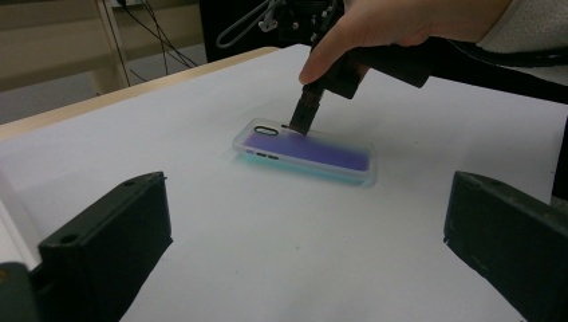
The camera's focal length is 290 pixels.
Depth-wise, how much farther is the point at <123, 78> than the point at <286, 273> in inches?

around 59.0 inches

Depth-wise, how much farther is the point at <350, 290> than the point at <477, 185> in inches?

around 4.9 inches

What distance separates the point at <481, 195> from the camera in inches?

around 3.1 inches

